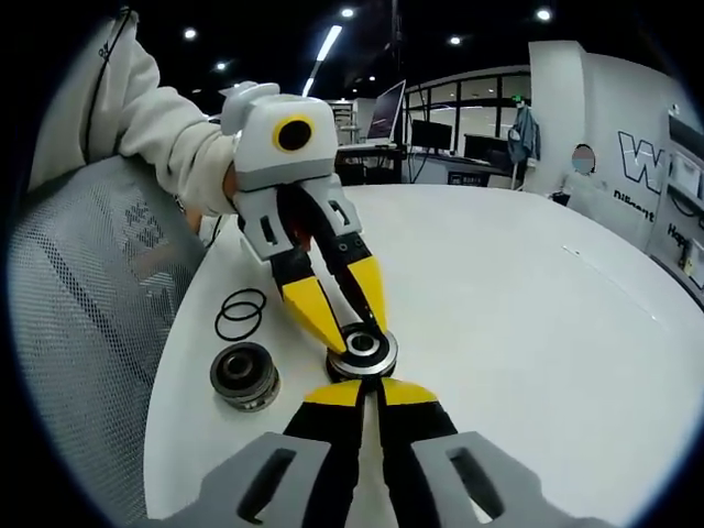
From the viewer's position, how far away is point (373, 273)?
145mm

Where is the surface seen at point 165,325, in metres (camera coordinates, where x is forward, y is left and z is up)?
(0.180, 0.214, -0.060)

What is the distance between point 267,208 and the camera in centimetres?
14.8

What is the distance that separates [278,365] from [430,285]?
0.151 meters

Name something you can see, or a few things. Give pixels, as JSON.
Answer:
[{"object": "mesh chair", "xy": [94, 286]}, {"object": "black rubber ring", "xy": [263, 305]}]

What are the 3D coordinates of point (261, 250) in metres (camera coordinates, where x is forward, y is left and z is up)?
(0.132, 0.062, 0.012)

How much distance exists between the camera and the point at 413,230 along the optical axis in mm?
334

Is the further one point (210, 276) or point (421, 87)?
point (421, 87)

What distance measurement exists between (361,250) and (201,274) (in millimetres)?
209

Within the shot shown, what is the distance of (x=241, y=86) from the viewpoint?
0.120 m

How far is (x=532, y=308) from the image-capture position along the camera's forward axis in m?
0.180

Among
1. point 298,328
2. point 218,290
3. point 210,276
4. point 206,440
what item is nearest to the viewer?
point 206,440

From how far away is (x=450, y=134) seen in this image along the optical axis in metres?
2.410

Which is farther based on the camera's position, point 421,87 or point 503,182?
point 421,87

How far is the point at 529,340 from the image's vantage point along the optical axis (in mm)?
148

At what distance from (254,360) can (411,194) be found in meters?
0.520

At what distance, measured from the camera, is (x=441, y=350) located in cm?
14.9

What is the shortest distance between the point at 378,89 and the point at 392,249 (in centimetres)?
547.6
